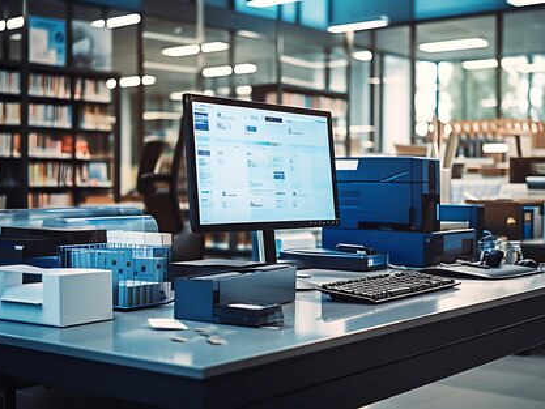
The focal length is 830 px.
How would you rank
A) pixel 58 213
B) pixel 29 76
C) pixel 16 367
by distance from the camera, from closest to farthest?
1. pixel 16 367
2. pixel 58 213
3. pixel 29 76

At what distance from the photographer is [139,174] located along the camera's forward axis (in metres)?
7.64

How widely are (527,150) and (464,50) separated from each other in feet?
18.2

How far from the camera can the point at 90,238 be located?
6.99 ft

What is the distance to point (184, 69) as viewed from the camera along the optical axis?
11370 mm

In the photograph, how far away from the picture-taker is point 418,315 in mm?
1784

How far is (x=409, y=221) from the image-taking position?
286cm

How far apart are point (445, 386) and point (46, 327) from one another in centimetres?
273

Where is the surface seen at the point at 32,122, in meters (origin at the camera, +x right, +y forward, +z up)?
(-2.41, 8.38, 0.83)

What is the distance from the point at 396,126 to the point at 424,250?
9.17 metres

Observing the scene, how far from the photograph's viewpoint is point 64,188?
8.76 metres

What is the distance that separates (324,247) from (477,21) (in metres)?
8.83

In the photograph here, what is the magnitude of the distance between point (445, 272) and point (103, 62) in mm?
8160

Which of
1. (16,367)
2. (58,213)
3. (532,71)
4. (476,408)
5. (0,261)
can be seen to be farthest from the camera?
(532,71)

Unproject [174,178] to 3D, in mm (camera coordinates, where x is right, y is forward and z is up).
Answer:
(-879, 7460, 235)

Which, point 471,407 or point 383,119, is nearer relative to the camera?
point 471,407

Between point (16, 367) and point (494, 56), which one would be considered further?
point (494, 56)

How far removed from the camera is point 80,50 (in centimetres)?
984

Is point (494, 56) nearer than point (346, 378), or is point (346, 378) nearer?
point (346, 378)

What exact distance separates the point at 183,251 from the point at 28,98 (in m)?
4.95

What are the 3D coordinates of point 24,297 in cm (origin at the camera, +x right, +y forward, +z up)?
(-50, 170, -19)

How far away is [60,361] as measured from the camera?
1510mm

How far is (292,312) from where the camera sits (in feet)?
6.02
